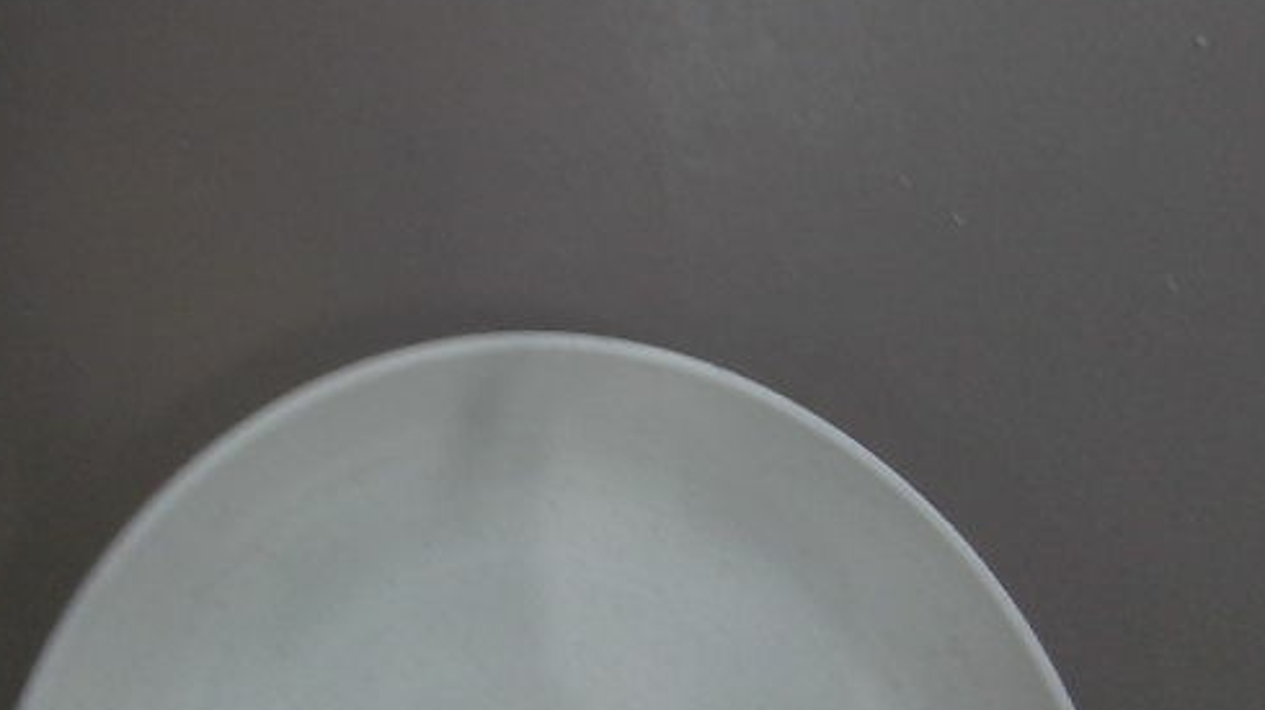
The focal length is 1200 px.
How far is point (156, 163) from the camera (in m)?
0.265
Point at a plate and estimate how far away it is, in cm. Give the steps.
Pixel: (499, 571)
Endpoints: (65, 614), (1018, 614)
Span in the image = 1018 − 65 = 953 px
Physical span ≈ 17.4 cm
Depth = focal length × physical span / span in the image = 1200 × 17.4 / 953 = 21.9 cm
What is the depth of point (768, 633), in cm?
23.9
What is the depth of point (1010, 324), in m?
0.276
